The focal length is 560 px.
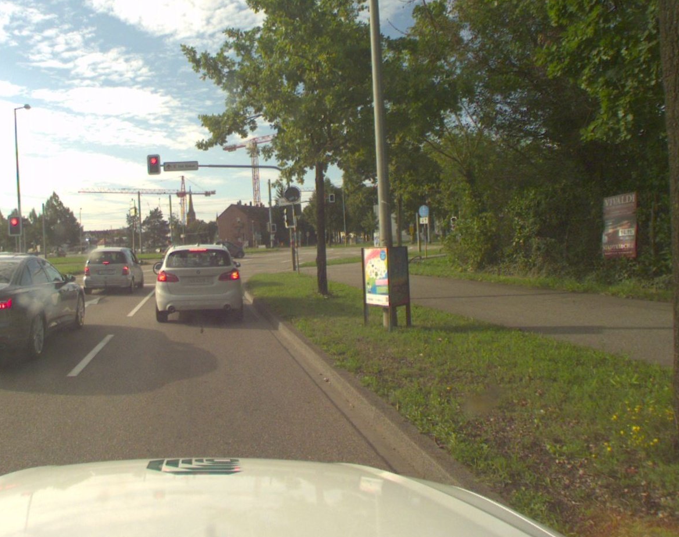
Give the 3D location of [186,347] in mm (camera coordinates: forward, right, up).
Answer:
(8269, -2318, -1193)

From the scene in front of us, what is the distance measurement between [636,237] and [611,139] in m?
3.55

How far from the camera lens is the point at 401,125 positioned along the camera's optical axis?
42.8 feet

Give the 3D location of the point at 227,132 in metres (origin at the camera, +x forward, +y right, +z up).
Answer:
(14.17, -2.92, 3.45)

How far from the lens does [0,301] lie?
20.3 feet

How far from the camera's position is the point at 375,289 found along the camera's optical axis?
906 cm

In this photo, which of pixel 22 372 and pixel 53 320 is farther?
pixel 53 320

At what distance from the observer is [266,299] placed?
13.4 meters

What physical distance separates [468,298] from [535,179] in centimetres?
541

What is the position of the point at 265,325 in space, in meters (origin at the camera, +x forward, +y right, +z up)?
(10.67, -1.46, -1.06)

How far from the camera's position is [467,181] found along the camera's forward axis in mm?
17394

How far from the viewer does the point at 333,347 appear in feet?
24.3

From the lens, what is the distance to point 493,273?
16882mm

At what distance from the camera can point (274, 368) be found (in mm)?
6975

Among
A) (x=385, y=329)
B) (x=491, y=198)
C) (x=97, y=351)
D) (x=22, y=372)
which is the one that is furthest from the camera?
(x=491, y=198)

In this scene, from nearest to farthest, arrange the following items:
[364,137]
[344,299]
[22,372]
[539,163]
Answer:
1. [22,372]
2. [364,137]
3. [344,299]
4. [539,163]

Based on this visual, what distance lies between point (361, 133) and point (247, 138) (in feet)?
14.9

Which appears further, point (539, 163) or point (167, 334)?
point (539, 163)

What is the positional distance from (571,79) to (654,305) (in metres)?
4.84

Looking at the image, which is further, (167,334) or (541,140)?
(541,140)

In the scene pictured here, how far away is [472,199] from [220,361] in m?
11.7

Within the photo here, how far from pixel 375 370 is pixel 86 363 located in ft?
12.1

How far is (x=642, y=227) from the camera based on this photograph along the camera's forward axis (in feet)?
39.6
